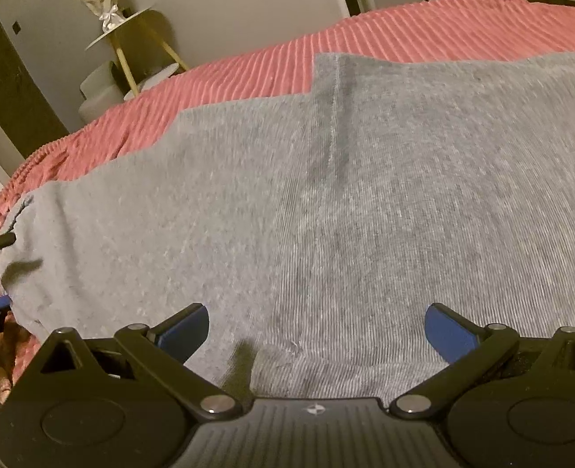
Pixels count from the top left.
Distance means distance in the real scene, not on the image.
The distance from the spot at pixel (79, 106) to the spot at pixel (220, 135) is 92.0 inches.
The distance from the spot at pixel (246, 316) to the spot at pixel (119, 91) is 78.0 inches.
The distance from the spot at pixel (481, 77) to the spot at pixel (242, 433) is 9.3 inches.
Comparing the spot at pixel (220, 135) with the spot at pixel (499, 98), the nearer to the camera is the spot at pixel (499, 98).
